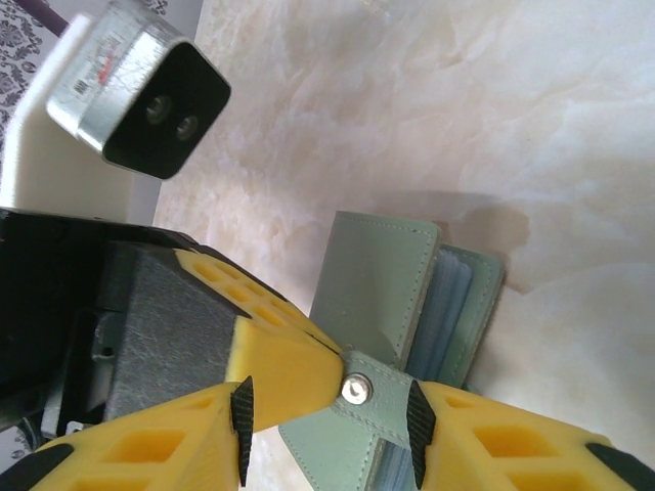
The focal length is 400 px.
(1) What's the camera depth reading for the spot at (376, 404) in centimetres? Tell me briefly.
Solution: From where the picture was taken, the spot at (376, 404) is about 12 cm away.
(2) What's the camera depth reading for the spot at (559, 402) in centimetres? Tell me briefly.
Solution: From where the picture was taken, the spot at (559, 402) is about 11 cm away.
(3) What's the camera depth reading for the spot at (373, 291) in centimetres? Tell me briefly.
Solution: From where the picture was taken, the spot at (373, 291) is about 14 cm away.
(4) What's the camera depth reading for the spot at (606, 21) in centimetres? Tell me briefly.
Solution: From where the picture was taken, the spot at (606, 21) is about 12 cm away.
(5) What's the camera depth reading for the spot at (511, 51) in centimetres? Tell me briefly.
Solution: From where the picture was taken, the spot at (511, 51) is about 14 cm away.
